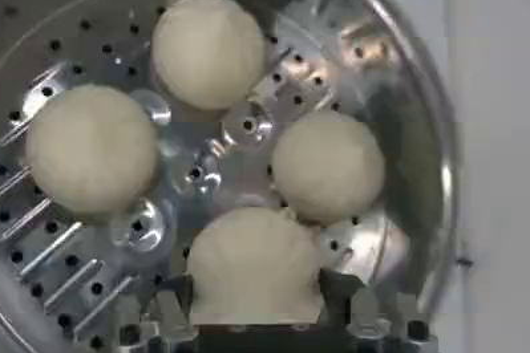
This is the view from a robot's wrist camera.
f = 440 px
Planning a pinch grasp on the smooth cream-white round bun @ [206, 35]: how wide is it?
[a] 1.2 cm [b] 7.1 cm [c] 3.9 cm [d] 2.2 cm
[b] 7.1 cm
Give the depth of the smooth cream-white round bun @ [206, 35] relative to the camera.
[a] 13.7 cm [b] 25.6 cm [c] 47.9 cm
[b] 25.6 cm
